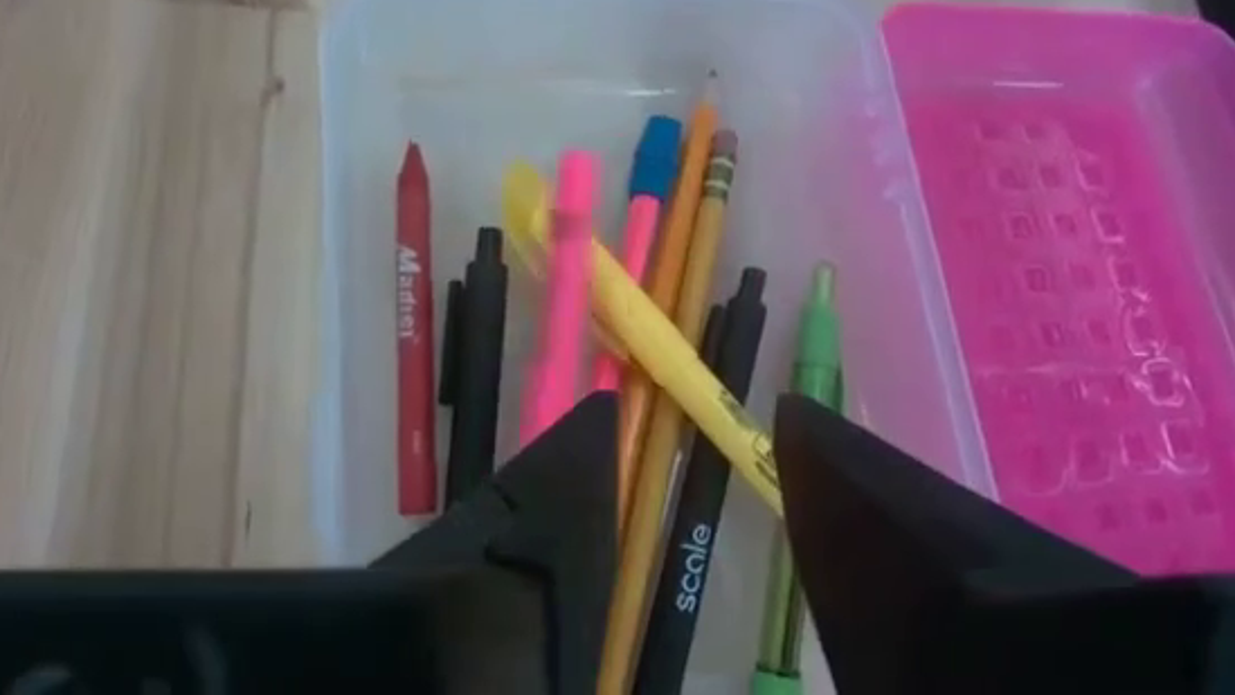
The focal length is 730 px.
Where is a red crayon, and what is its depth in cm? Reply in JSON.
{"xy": [415, 208], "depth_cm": 17.9}
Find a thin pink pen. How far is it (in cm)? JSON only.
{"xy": [655, 158], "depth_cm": 19.0}
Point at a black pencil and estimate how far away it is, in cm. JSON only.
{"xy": [705, 477], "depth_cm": 16.7}
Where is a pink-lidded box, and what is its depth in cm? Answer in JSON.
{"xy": [1146, 264], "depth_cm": 22.8}
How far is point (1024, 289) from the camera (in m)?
0.216
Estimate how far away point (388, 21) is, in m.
0.173
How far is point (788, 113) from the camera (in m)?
0.203
